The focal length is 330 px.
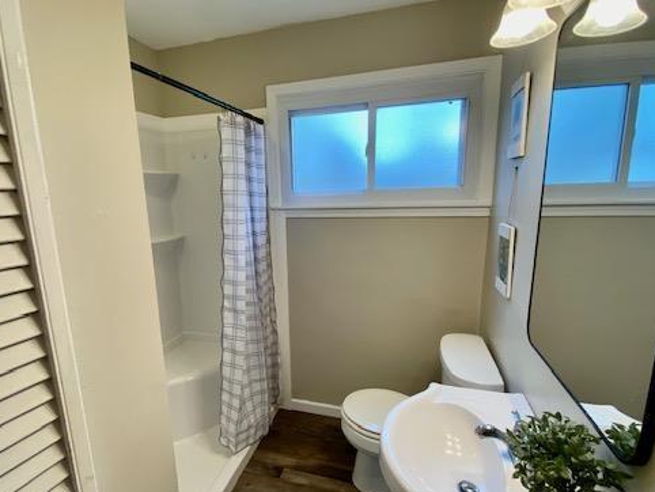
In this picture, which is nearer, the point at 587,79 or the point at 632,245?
the point at 632,245

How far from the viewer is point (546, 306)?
3.65ft

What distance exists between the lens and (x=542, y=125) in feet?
4.01

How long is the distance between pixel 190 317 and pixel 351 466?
156cm

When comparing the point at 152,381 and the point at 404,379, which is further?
the point at 404,379

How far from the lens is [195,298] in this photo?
246cm

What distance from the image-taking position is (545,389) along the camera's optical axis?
110cm

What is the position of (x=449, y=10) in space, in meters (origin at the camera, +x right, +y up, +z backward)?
(0.60, 1.21, -1.83)

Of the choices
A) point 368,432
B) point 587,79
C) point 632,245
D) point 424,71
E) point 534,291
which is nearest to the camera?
point 632,245

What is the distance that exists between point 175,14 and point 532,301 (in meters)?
2.20

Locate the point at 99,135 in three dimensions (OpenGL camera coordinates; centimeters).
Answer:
(-51, 24, -68)

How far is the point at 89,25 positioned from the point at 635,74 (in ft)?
3.85

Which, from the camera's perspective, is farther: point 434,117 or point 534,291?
point 434,117

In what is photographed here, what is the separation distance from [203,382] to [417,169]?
1.92 meters

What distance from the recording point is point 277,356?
2224 mm

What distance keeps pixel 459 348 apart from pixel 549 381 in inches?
26.8

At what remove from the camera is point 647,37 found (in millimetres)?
780

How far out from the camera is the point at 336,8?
1.85m

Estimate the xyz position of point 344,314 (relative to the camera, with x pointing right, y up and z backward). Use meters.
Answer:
(0.09, -0.46, -2.14)

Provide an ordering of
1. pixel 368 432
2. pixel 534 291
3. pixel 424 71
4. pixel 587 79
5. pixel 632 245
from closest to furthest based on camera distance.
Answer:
1. pixel 632 245
2. pixel 587 79
3. pixel 534 291
4. pixel 368 432
5. pixel 424 71

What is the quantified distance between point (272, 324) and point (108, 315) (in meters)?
1.53

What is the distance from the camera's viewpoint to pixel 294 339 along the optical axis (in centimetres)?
224

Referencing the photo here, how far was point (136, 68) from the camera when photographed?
1.22m
